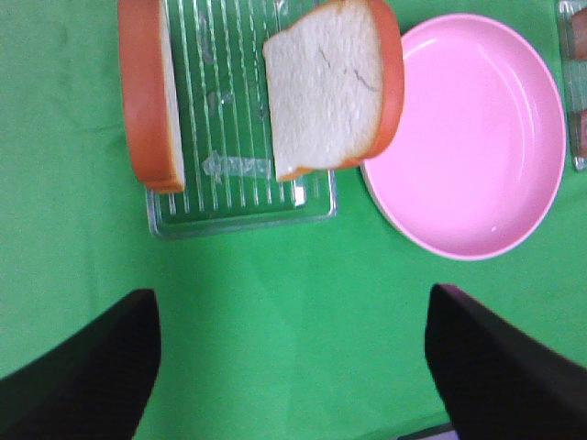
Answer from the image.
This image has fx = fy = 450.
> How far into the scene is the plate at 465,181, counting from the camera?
Roughly 424 millimeters from the viewpoint.
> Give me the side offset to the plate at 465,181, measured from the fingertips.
Best guess: 166 millimeters to the right.
